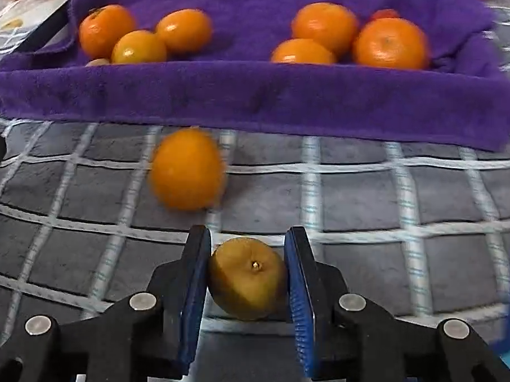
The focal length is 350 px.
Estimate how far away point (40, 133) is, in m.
0.197
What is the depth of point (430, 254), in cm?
12.2
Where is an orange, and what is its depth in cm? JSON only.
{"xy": [186, 178], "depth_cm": 14.0}
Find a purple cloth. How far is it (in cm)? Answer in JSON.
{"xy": [464, 102], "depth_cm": 14.4}
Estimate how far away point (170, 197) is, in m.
0.143
